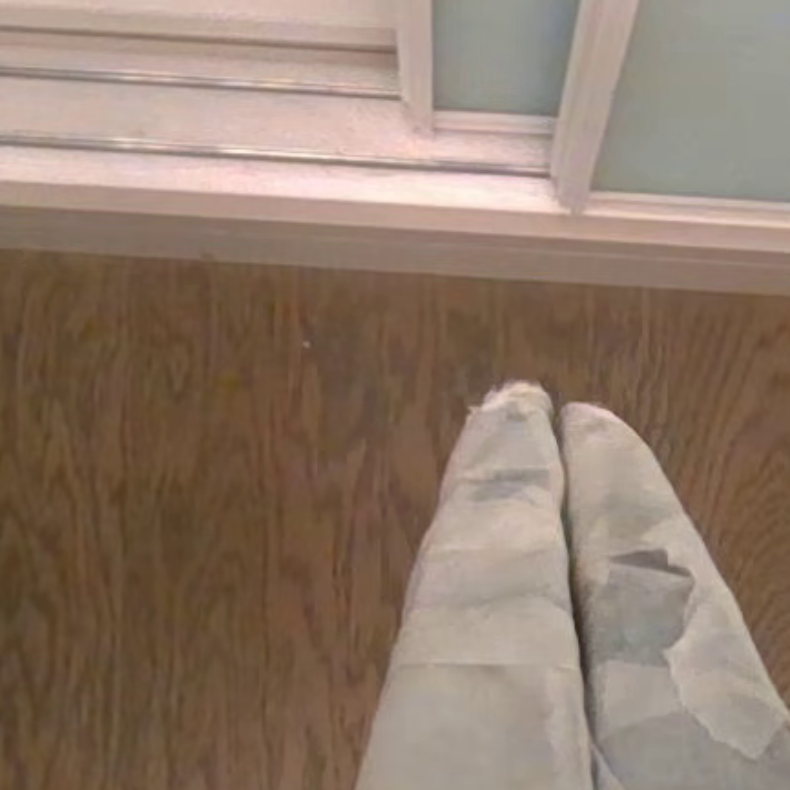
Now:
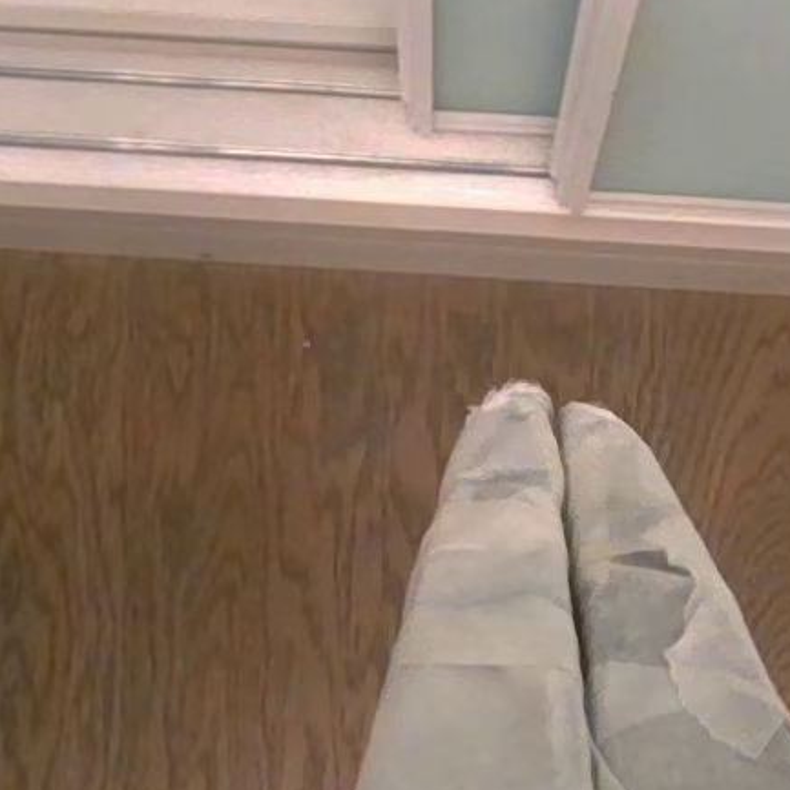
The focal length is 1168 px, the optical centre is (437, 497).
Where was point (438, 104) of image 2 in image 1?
[438, 104]
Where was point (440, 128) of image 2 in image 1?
[440, 128]
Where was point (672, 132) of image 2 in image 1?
[672, 131]
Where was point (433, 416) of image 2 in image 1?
[433, 417]
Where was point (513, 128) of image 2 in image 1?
[513, 128]
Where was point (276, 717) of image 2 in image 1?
[276, 717]
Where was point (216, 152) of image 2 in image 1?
[216, 152]
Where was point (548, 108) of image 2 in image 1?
[548, 108]
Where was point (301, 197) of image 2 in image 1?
[302, 197]
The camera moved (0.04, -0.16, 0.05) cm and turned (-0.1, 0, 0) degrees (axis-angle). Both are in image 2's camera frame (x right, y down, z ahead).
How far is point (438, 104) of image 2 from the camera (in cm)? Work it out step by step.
In image 1: (438, 104)
Lens distortion: small
With the camera's turn undone = (438, 104) rotated by (0.1, 0, 0) degrees = (438, 102)
Shift in y = 102 - 104 = -2 px, too small to triangulate
Depth ≈ 61.5 cm
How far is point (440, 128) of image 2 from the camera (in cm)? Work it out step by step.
In image 1: (440, 128)
Lens distortion: small
With the camera's turn undone = (440, 128) rotated by (0.1, 0, 0) degrees = (440, 126)
Shift in y = 126 - 128 = -2 px, too small to triangulate
Depth ≈ 63.7 cm
